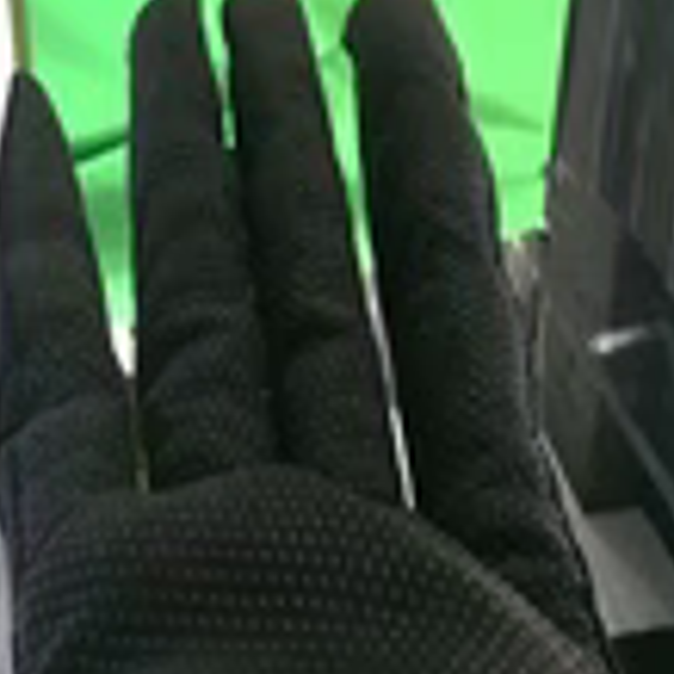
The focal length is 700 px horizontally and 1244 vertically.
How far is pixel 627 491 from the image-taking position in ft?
8.03

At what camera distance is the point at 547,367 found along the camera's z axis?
8.198ft

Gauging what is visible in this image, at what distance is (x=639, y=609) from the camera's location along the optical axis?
2362 millimetres

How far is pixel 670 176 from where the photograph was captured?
6.508 ft

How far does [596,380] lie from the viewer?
7.458 feet

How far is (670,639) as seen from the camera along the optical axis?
2.33 meters

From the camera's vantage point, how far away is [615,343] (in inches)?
87.34

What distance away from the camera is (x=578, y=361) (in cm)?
235.3

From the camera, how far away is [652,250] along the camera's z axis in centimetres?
206.3
